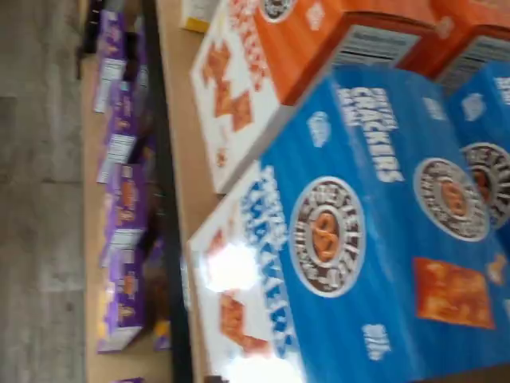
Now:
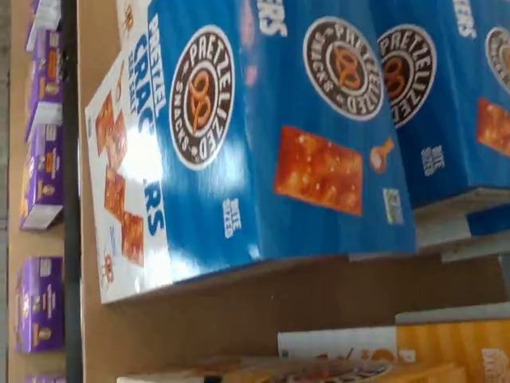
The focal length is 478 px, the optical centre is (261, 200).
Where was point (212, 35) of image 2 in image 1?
[332, 184]
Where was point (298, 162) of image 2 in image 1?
[432, 287]
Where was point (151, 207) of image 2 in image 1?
[279, 332]
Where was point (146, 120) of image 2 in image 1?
[265, 253]
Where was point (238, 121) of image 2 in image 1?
[371, 256]
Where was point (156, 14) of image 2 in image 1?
[271, 166]
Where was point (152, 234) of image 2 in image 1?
[281, 356]
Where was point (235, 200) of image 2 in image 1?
[378, 326]
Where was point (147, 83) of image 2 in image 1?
[265, 222]
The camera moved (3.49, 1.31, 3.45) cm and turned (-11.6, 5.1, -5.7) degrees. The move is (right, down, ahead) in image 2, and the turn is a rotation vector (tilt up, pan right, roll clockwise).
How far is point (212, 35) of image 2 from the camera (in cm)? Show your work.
Same point in image 1: (332, 184)
Lens distortion: small
With the camera's turn undone = (332, 184) rotated by (11.6, -5.1, 5.7) degrees = (296, 91)
Shift in x = 296 − 212 = 84 px
Pixels from centre = 296 − 261 = 35 px
Depth = (focal length × move right − pixels from centre × move ahead) / shift = (478 × 3.49 − 35 × 3.45) / 84 = (1668.22 − 120.75) / 84 = 1547.47 / 84 = 18.4 cm
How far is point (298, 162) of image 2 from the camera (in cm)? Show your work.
Same point in image 1: (432, 287)
Lens distortion: small
With the camera's turn undone = (432, 287) rotated by (11.6, -5.1, 5.7) degrees = (378, 202)
Shift in x = 378 − 298 = 80 px
Pixels from centre = 378 − 261 = 117 px
Depth = (focal length × move right − pixels from centre × move ahead) / shift = (478 × 3.49 − 117 × 3.45) / 80 = (1668.22 − 403.65) / 80 = 1264.57 / 80 = 15.8 cm
